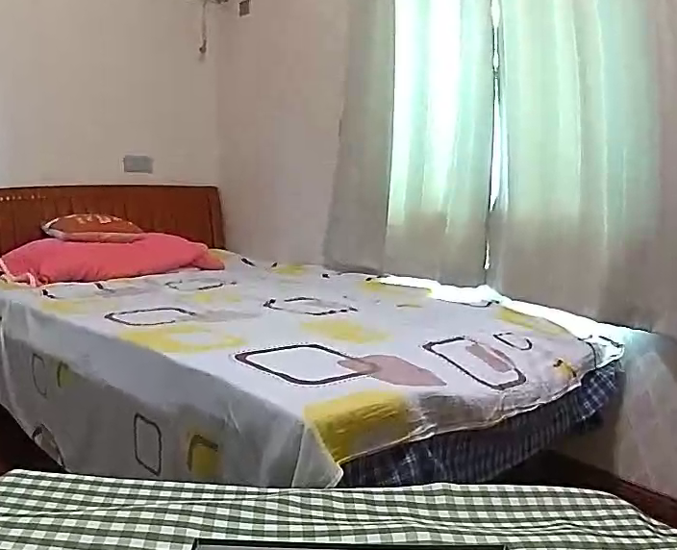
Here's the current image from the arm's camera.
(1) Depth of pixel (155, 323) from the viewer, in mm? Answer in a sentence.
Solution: The camera sees pixel (155, 323) at a depth of 1340 mm.
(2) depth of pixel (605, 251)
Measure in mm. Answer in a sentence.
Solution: From the viewpoint of this photo, pixel (605, 251) is 1804 mm away.
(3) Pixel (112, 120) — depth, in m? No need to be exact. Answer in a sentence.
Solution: In this image, the depth of pixel (112, 120) is roughly 2.79 m.
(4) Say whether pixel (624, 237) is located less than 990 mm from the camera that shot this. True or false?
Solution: False.
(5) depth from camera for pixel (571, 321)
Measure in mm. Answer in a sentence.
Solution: Relative to the camera, pixel (571, 321) sits at a depth of 1984 mm.
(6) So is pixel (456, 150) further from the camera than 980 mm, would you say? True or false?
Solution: True.
